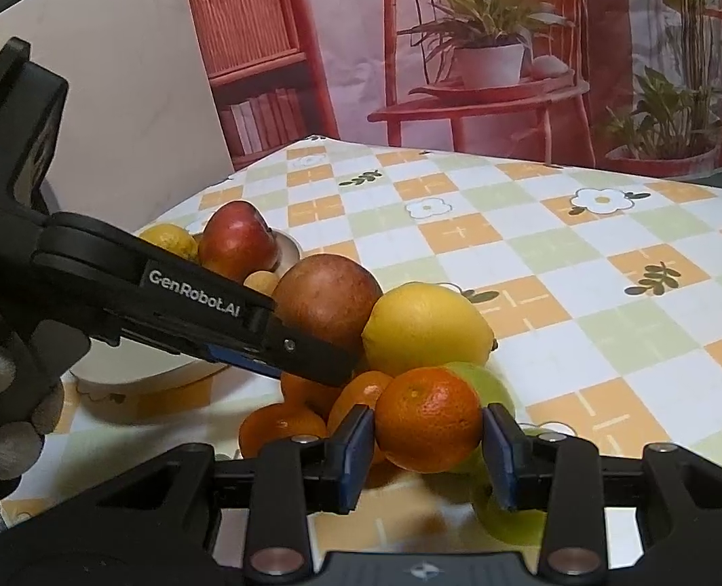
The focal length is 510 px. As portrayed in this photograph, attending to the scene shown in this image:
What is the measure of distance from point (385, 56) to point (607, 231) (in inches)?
25.62

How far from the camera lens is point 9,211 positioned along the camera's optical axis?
133 millimetres

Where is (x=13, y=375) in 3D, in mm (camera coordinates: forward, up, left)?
(148, -29, 125)

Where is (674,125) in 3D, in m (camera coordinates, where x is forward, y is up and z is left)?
(0.954, 0.390, -0.709)

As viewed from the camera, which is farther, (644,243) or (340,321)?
(644,243)

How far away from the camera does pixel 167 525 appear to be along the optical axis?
2.49 inches

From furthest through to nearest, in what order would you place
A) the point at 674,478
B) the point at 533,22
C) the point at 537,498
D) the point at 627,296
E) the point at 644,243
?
the point at 533,22 → the point at 644,243 → the point at 627,296 → the point at 537,498 → the point at 674,478

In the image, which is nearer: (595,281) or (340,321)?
(340,321)

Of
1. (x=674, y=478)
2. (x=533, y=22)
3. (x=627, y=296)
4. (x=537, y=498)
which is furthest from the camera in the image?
(x=533, y=22)

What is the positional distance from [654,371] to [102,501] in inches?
9.87

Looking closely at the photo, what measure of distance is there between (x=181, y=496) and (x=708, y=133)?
1.305 m

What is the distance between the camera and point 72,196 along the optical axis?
4.014 ft

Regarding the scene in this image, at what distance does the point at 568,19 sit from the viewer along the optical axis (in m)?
0.829

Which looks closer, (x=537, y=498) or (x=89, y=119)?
(x=537, y=498)

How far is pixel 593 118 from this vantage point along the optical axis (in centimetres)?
94.4

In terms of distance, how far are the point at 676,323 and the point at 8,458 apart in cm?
34.1

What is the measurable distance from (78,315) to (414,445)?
13.0 centimetres

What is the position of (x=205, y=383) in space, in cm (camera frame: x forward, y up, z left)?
(30.1, -5.6, 9.7)

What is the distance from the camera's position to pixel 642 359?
23.8cm

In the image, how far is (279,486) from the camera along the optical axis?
7.8 centimetres

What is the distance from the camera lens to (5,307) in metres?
0.149

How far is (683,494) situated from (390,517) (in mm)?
160

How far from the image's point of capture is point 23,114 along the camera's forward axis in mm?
153
